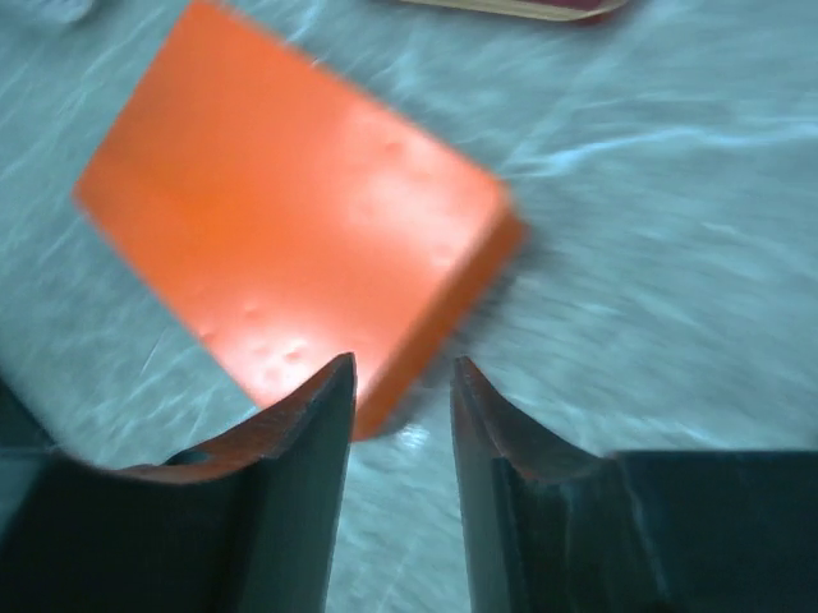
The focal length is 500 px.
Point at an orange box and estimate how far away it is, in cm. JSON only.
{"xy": [302, 226], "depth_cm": 32.4}
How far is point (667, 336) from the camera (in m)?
0.302
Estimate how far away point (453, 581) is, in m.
0.326
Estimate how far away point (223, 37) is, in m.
0.374
